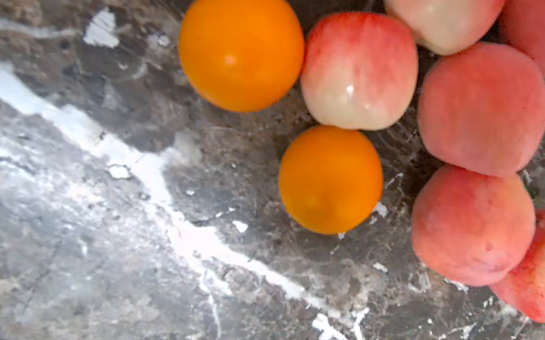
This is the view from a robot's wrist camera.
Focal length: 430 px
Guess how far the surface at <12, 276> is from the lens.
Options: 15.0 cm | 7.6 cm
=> 15.0 cm
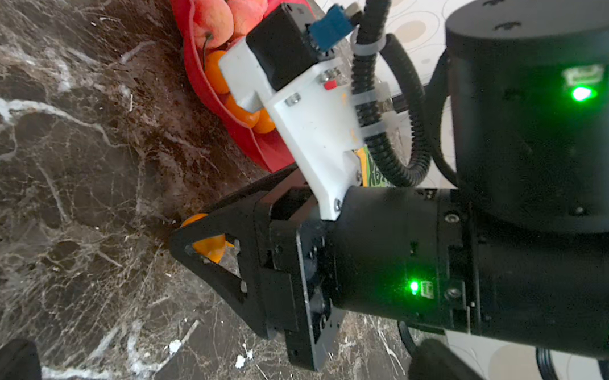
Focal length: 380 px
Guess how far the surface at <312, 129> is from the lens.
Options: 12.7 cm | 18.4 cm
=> 18.4 cm
